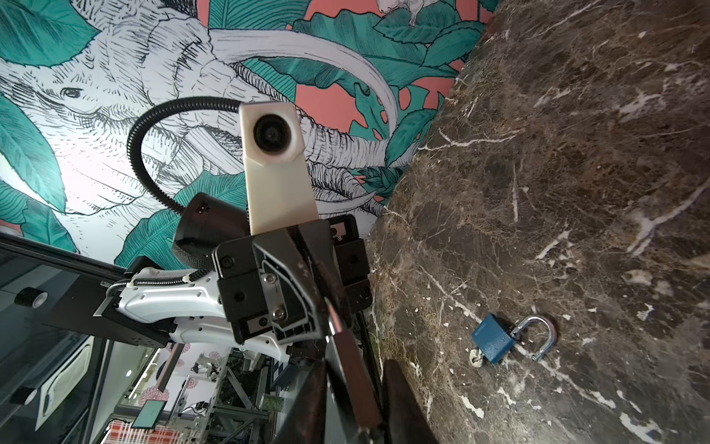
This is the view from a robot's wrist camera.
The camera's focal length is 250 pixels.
[request] Report the depth value at the blue padlock located at (492, 343).
A: 27.0 cm
B: 18.8 cm
[reply] A
[request] Report the depth value at pixel (428, 346).
A: 36.5 cm
B: 70.5 cm
[reply] A
[request] Report the depth value at pixel (442, 374).
A: 155.3 cm
B: 32.6 cm
C: 71.2 cm
[reply] B
[request] Report the depth value at pixel (382, 316).
A: 49.6 cm
B: 85.5 cm
C: 147.4 cm
[reply] A
[request] Report the depth value at pixel (549, 106).
A: 32.9 cm
B: 9.5 cm
C: 5.1 cm
D: 17.7 cm
[reply] A
[request] Report the depth value at pixel (184, 245).
A: 13.0 cm
B: 21.7 cm
[reply] B
